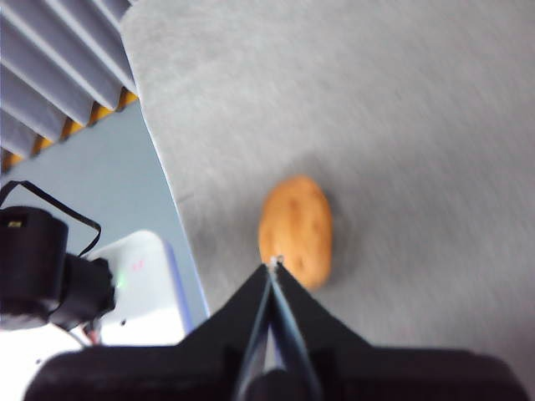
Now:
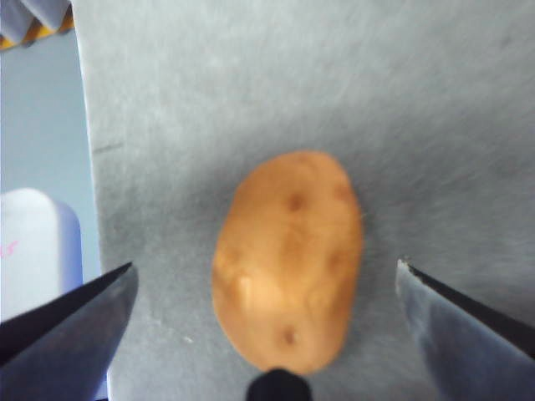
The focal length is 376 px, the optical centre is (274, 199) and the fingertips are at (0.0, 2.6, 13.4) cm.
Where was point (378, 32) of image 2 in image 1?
[326, 102]
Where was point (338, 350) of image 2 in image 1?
[326, 270]
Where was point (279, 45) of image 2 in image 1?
[272, 121]
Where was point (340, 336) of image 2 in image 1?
[326, 262]
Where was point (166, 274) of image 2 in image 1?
[232, 260]
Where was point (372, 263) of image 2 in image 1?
[344, 231]
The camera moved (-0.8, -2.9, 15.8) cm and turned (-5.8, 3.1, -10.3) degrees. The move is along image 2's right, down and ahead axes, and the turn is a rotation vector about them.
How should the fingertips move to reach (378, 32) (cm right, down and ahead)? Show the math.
In image 1: (326, 102)
Lens distortion: small
With the camera's turn undone = (326, 102) rotated by (5.8, -3.1, 10.3) degrees = (327, 71)
Shift in x = 327 - 378 = -51 px
Pixels from centre = 327 - 274 = 53 px
Depth = (focal length × move right - pixels from centre × move ahead) / shift = (376 × (-0.8) - 53 × 15.8) / (-51) = (-300.8 - 837.4) / (-51) = -1138.2 / (-51) = 22.3 cm
Right of the camera = (x - centre x) × depth / focal length = (378 - 274) × 22.3 / 376 = 6.2 cm
Down from the camera = (y - centre y) × depth / focal length = (32 - 199) × 22.3 / 376 = -9.9 cm
From the fingertips = (right, down, depth) - fingertips = (6.2, -9.9, 22.3) - (0.0, 2.6, 13.4) = (6.2, -12.5, 8.9) cm
Between the fingers? no
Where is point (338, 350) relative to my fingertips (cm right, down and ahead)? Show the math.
In image 1: (326, 270)
Lens distortion: small
With the camera's turn undone = (326, 270) rotated by (5.8, -3.1, 10.3) degrees = (295, 237)
Shift in y = 237 - 350 = -113 px
Pixels from centre = 237 - 199 = 38 px
Depth = (focal length × move down - pixels from centre × move ahead) / shift = (376 × (-2.9) - 38 × 15.8) / (-113) = (-1090.4 - 600.4) / (-113) = -1690.8 / (-113) = 15.0 cm
Right of the camera = (x - centre x) × depth / focal length = (338 - 274) × 15.0 / 376 = 2.6 cm
Down from the camera = (y - centre y) × depth / focal length = (350 - 199) × 15.0 / 376 = 6.0 cm
From the fingertips = (right, down, depth) - fingertips = (2.6, 6.0, 15.0) - (0.0, 2.6, 13.4) = (2.6, 3.4, 1.6) cm
Between the fingers? no
